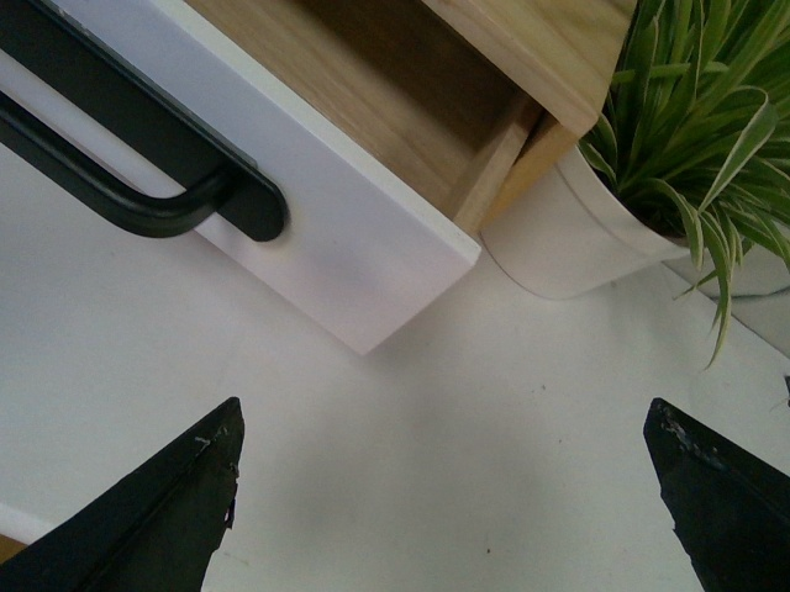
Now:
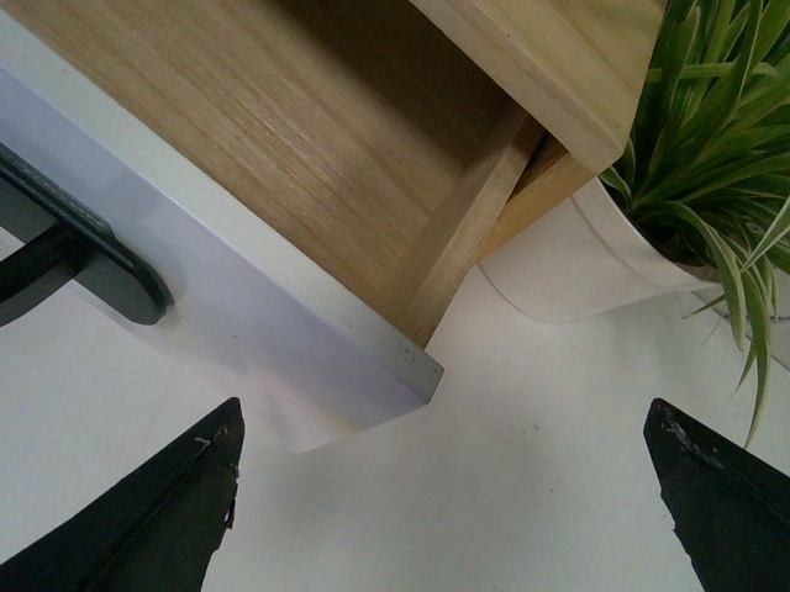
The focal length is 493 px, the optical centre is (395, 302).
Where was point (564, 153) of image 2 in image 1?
[555, 123]
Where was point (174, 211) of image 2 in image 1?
[313, 143]
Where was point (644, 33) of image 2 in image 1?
[613, 38]
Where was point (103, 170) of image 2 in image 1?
[266, 121]
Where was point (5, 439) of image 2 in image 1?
[109, 379]
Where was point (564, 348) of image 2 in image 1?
[565, 322]
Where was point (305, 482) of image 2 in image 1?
[348, 425]
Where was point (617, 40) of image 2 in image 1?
[592, 42]
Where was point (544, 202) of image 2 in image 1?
[542, 163]
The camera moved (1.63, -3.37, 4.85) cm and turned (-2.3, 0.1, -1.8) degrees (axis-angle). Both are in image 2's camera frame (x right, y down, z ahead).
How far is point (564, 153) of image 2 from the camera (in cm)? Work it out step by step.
In image 1: (555, 123)
Lens distortion: small
Corrected for the turn = (555, 123) rotated by (2.3, -0.1, 1.8) degrees = (562, 106)
Shift in y = 106 - 153 = -47 px
Pixels from centre = 106 - 302 = -196 px
Depth = (focal length * move down - pixels from centre * move ahead) / shift = (493 * (-3.37) - (-196) * 4.85) / (-47) = (-1661.41 - (-950.6)) / (-47) = -710.81 / (-47) = 15.1 cm
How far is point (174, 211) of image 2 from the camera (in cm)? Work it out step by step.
In image 1: (313, 143)
Lens distortion: small
Corrected for the turn = (313, 143) rotated by (2.3, -0.1, 1.8) degrees = (316, 118)
Shift in x = 316 - 174 = 142 px
Pixels from centre = 316 - 395 = -79 px
Depth = (focal length * move right - pixels from centre * move ahead) / shift = (493 * 1.63 - (-79) * 4.85) / 142 = (803.59 - (-383.15)) / 142 = 1186.74 / 142 = 8.4 cm
